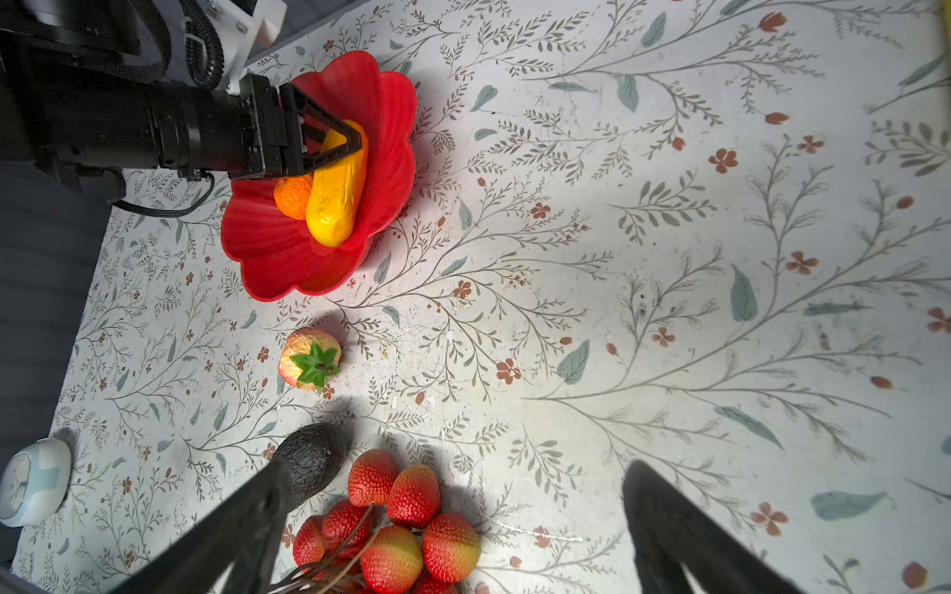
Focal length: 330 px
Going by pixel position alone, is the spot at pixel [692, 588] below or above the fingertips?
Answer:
below
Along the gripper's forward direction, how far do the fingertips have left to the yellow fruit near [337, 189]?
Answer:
275 mm
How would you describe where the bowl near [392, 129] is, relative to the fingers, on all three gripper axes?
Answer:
77 mm to the left / 75 mm up / 319 mm forward
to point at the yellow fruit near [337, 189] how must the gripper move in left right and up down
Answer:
127 mm to the left / 25 mm up
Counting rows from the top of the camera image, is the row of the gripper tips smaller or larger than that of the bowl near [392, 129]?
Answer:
larger
